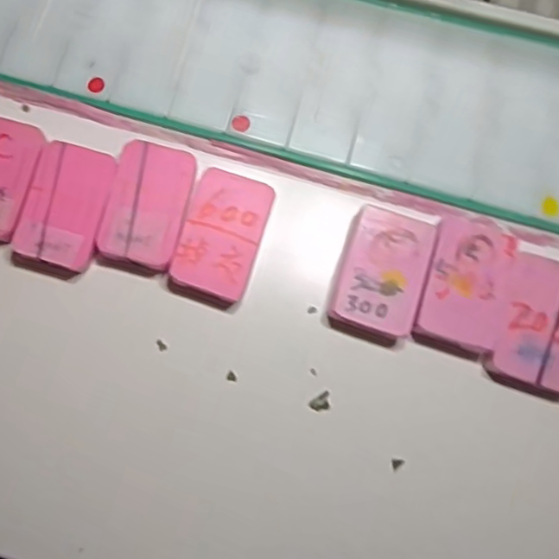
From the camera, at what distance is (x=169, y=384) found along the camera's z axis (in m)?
0.358

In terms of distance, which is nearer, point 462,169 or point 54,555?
point 54,555

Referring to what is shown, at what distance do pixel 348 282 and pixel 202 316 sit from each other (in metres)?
0.086

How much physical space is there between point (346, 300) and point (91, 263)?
0.150 metres

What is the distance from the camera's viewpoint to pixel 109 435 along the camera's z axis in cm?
35.0

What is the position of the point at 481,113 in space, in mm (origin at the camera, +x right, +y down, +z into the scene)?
(120, -104, 392)

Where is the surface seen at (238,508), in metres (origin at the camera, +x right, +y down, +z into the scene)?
(-0.026, 0.124, 0.355)

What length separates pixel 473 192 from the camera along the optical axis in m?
0.387

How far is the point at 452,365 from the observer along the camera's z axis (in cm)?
38.1

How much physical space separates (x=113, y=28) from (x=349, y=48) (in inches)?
5.97

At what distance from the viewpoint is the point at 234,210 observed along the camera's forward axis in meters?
0.356

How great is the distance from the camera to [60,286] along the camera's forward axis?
355 millimetres

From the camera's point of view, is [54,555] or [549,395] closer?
[54,555]

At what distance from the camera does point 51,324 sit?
1.149 feet

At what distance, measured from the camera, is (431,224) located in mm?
373

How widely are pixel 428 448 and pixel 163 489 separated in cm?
14.8

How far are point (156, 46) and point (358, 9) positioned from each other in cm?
13.3

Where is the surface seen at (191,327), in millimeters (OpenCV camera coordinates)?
(-54, 26, 362)

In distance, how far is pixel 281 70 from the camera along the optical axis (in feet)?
1.248

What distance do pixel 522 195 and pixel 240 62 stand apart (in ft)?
0.613
